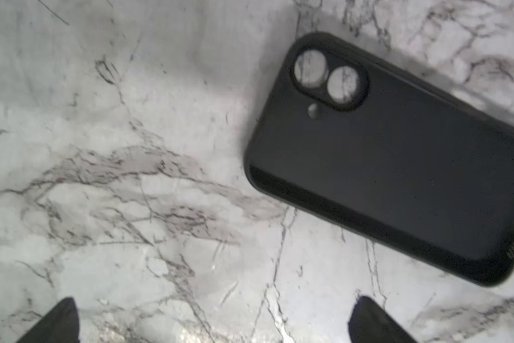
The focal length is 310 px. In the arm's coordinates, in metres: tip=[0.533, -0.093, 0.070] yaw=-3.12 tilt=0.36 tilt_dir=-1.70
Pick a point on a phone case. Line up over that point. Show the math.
Phone case: at (394, 162)
Where the gripper would land: (201, 231)
Gap right in the image ≈ 0.098 m
Gap up in the image ≈ 0.033 m
Image right, in the arm's axes = (cos(yaw), sin(yaw)) = (cos(-3.12), sin(-3.12)) = (-1.000, -0.022)
Image up, in the arm's axes = (-sin(yaw), cos(yaw)) = (0.022, -1.000)
Move = gap right × image right + gap up × image up = 0.098 × (-1.000, -0.022) + 0.033 × (0.022, -1.000) = (-0.097, -0.035) m
New position = tip + move = (0.533, -0.093) + (-0.097, -0.035) = (0.436, -0.128) m
Distance to move = √((-0.097)² + (-0.035)²) = 0.103 m
Already lined up (within 0.02 m)? 0.103 ≥ 0.02, so no
